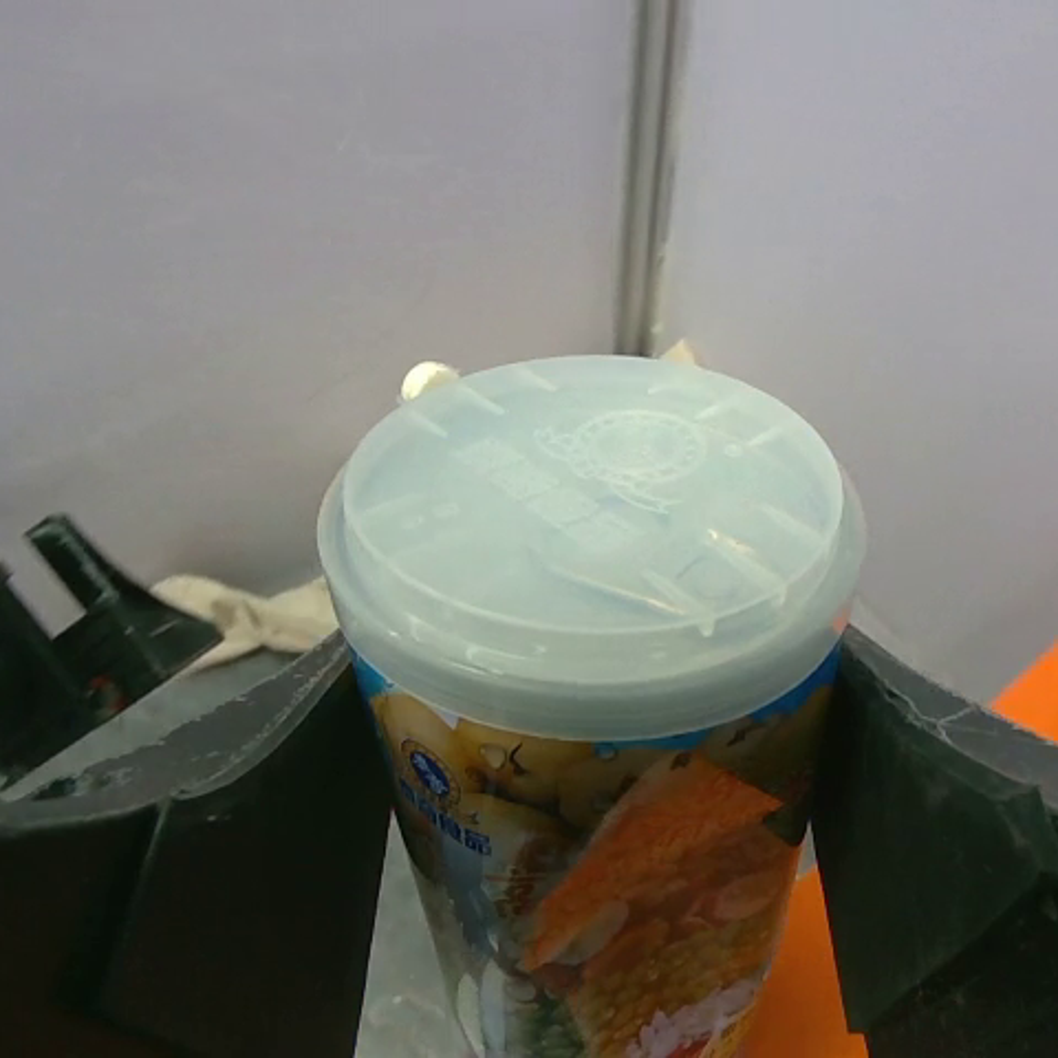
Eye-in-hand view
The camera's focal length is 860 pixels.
Prompt: gripper aperture needed for the pale plastic lid (centimeters)? Roughly is fine.
Response: 6 centimeters

